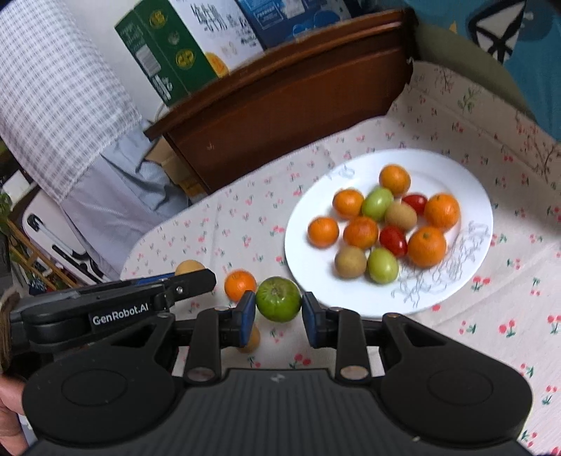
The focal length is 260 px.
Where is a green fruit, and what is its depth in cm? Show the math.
Pixel: (277, 296)
Edge pixels: (278, 276), (278, 322)
Apparent size = 322 - 276 = 46 px
Physical size ≈ 2.6 cm
Depth = focal length × physical size / apparent size = 260 × 2.6 / 46 = 14.7 cm
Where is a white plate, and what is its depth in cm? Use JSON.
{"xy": [417, 288], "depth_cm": 16.9}
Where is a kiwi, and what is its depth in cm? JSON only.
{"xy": [400, 214], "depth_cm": 20.5}
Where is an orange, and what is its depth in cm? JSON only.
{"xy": [427, 242], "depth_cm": 17.0}
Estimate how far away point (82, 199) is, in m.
0.55
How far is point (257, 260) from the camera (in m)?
0.29
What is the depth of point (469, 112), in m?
0.21
